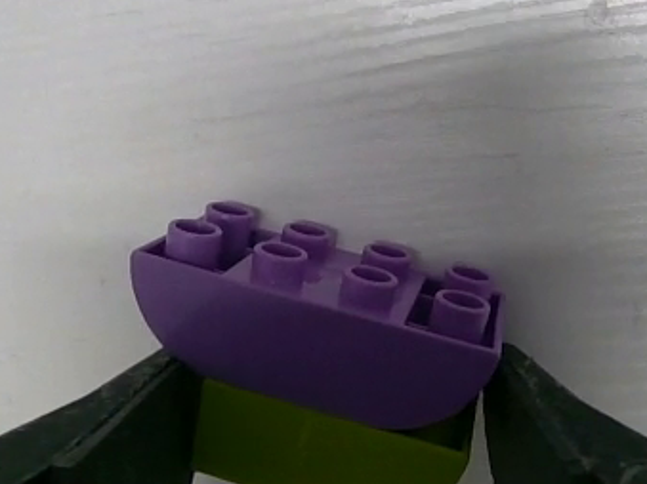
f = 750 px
I need the distance between the fingertips and the purple brick at (319, 317). [inches]
about 1.2 inches
how far from the lime brick at (327, 469) are the gripper tips right now
[inches]
about 0.9 inches
